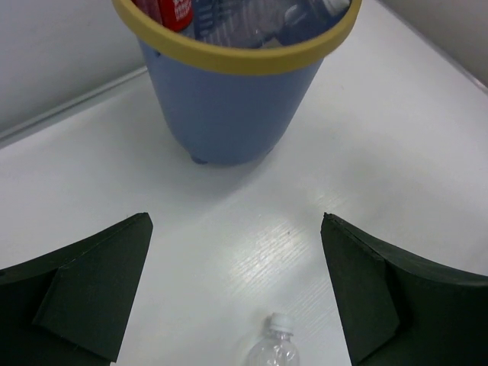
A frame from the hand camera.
**Were this image turned on its side clockwise, would the red bottle located at (x=177, y=11) be shown above or below the wide white cap located at (x=282, y=322)?**
above

**If the red bottle located at (x=177, y=11) were slid straight toward the wide white cap located at (x=282, y=322), would it move right or left across the image?**
right

